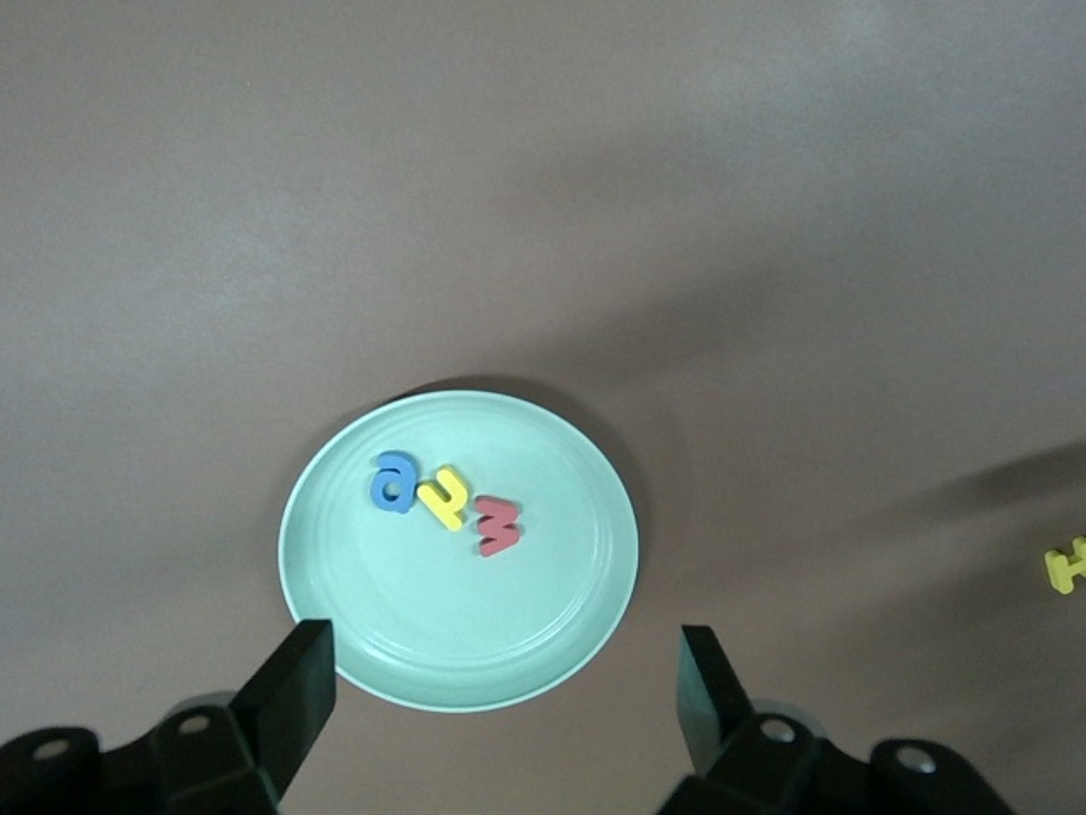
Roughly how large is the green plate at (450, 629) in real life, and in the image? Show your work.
Physical size ≈ 19.7 cm
Edge pixels: (280, 550), (637, 550)
Size in the image = 637 - 280 = 357 px
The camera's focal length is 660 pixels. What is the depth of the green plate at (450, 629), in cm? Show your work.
Depth = focal length · physical size / size in the image = 660 · 19.7 / 357 = 36.4 cm
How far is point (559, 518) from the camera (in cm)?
38.6
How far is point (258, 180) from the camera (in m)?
0.33
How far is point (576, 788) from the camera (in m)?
0.45
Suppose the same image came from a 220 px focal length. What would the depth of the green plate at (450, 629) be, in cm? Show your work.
Depth = focal length · physical size / size in the image = 220 · 19.7 / 357 = 12.1 cm
